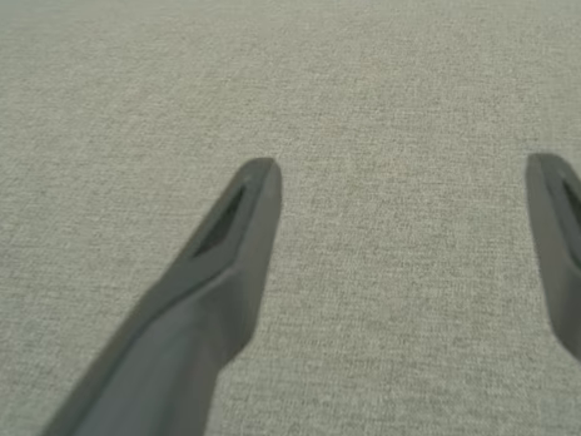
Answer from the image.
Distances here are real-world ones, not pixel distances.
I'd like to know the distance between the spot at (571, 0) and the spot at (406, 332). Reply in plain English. It comes to 0.282 meters.
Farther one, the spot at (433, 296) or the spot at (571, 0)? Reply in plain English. Looks like the spot at (571, 0).
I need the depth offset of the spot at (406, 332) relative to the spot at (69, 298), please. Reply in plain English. I'd say -0.039 meters.
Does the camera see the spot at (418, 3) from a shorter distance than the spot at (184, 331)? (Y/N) N
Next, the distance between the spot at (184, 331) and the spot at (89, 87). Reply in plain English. approx 0.314 meters
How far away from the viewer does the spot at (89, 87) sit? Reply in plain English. That's 0.362 meters.
